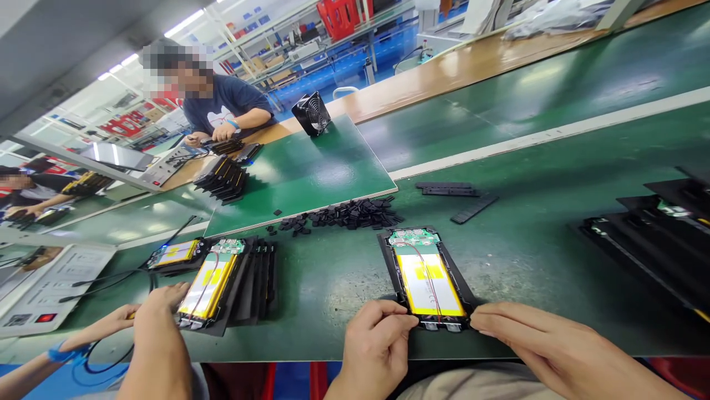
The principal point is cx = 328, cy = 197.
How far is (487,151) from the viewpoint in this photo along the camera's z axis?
1.328ft

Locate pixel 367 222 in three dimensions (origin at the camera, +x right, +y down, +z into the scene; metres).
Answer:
(0.087, 0.075, 0.391)

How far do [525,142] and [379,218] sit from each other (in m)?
0.39

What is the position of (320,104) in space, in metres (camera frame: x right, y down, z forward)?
(-0.032, -0.484, 0.679)

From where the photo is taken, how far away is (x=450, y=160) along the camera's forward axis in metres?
0.43

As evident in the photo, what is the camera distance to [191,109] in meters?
1.04

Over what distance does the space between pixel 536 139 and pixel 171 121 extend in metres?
4.35

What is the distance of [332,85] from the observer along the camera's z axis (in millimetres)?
4607

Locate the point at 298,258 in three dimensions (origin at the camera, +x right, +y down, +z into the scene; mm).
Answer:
(-71, 188, 404)

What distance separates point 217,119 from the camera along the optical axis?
1.05m

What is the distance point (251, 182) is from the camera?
685 millimetres

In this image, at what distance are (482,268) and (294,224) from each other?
392 mm

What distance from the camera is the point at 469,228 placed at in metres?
0.32

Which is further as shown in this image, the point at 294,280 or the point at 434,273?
the point at 294,280

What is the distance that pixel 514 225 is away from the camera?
0.982ft

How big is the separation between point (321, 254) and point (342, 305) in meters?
0.12

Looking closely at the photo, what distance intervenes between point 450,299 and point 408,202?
23.7cm

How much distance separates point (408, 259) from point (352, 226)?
0.497 feet

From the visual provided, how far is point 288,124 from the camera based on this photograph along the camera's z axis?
1217mm
